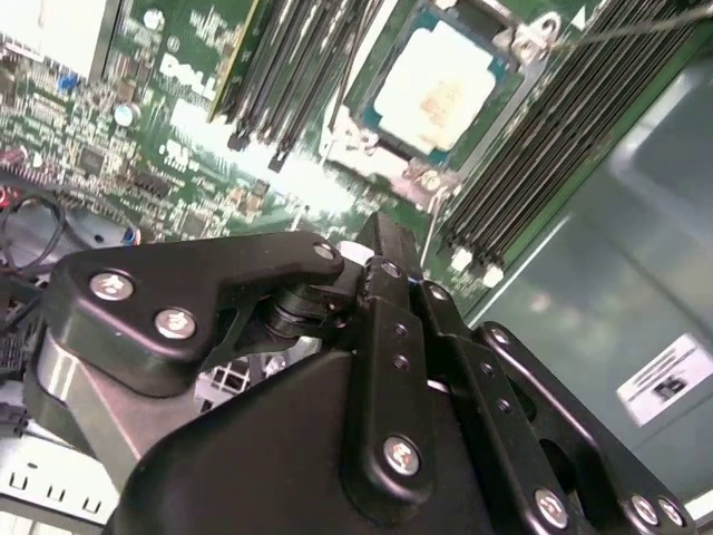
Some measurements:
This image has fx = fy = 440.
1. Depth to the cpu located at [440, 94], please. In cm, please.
19.7 cm.
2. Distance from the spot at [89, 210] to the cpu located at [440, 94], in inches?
7.6 in.
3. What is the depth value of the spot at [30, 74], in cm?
20.4 cm.
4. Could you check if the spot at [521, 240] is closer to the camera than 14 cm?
No.
